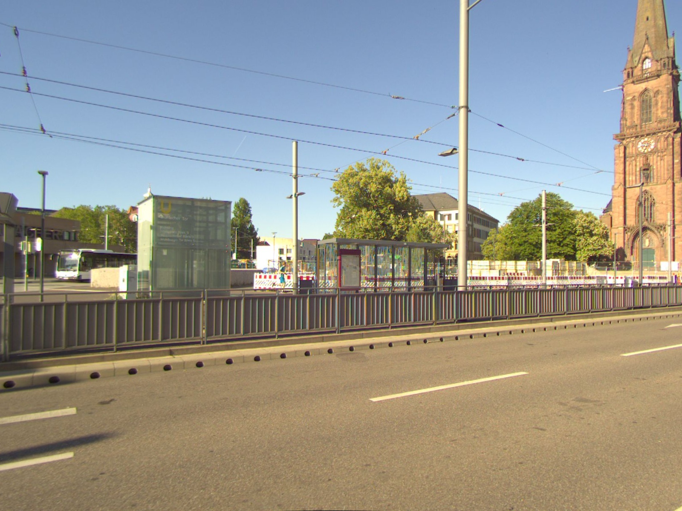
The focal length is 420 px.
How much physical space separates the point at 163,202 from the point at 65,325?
11758 mm

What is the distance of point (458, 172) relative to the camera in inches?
448

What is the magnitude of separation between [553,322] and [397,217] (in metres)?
62.0

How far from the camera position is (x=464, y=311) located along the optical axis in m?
11.2

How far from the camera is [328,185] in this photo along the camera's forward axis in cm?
7455

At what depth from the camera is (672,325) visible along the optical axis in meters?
12.3

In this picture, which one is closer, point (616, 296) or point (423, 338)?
point (423, 338)

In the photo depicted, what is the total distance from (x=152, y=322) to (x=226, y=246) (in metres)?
12.2

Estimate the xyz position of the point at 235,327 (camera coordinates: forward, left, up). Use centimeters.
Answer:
(789, 201, -131)

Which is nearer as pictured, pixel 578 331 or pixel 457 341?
pixel 457 341

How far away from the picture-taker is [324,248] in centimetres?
2136

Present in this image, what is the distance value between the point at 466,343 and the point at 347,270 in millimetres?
12992

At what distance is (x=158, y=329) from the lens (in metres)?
7.14

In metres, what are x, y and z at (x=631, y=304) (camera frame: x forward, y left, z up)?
(16.09, -10.99, -1.79)

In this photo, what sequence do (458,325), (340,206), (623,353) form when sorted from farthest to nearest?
(340,206), (458,325), (623,353)

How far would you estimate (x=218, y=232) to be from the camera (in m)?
18.8

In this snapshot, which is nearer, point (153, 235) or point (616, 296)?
point (616, 296)

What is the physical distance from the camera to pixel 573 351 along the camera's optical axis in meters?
8.17

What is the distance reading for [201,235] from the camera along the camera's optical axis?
18.3 metres

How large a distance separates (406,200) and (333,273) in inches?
2175

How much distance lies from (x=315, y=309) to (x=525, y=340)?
4.70 m

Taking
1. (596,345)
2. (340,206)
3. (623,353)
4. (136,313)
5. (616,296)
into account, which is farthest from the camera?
(340,206)

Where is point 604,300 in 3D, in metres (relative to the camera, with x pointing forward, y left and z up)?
(14.93, -9.26, -1.52)
